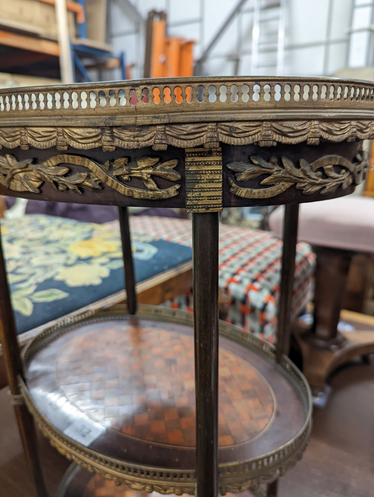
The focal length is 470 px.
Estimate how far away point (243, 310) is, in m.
0.934
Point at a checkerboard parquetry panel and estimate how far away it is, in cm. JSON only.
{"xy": [159, 385], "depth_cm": 62.6}
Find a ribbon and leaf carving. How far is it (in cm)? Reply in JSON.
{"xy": [297, 176], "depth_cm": 40.1}
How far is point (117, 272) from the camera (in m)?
0.914
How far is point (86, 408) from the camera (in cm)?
58.4
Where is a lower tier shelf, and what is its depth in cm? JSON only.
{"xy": [153, 401], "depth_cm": 60.0}
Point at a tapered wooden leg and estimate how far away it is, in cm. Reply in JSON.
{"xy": [287, 279], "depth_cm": 63.7}
